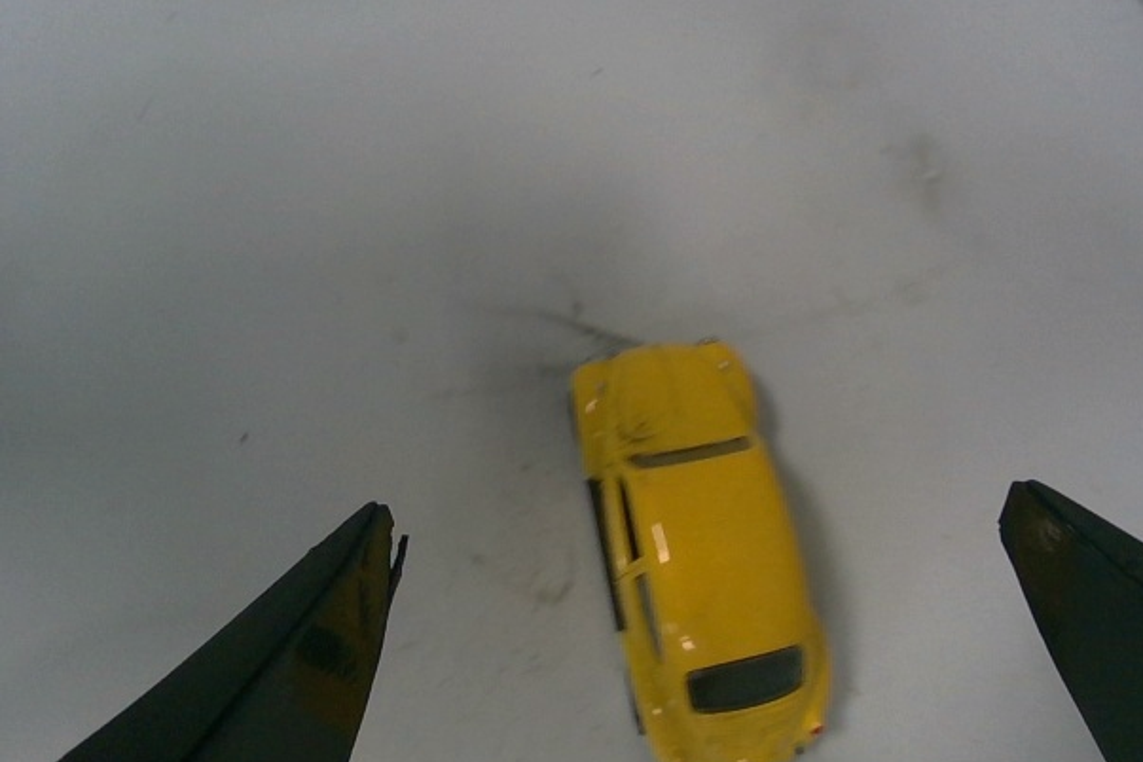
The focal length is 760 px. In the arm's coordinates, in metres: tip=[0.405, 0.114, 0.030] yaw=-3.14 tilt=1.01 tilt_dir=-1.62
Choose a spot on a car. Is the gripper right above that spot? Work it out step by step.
Car: pixel (723, 637)
Spot straight below the gripper: (600, 615)
Error right in the picture ≈ 0.023 m
Error up in the picture ≈ -0.008 m
Picture right, in the arm's axes = (cos(yaw), sin(yaw)) = (cos(-3.14), sin(-3.14)) = (-1.000, -0.002)
Picture up, in the arm's axes = (-sin(yaw), cos(yaw)) = (0.002, -1.000)
Move = error right * picture right + error up * picture up = 0.023 * (-1.000, -0.002) + (-0.008) * (0.002, -1.000) = (-0.023, 0.008) m
Goal = tip + move = (0.405, 0.114) + (-0.023, 0.008) = (0.382, 0.122) m
Length of the move = sqrt((-0.023)^2 + 0.008^2) = 0.024 m
Lined up (within 0.02 m)? 0.024 >= 0.02, so no
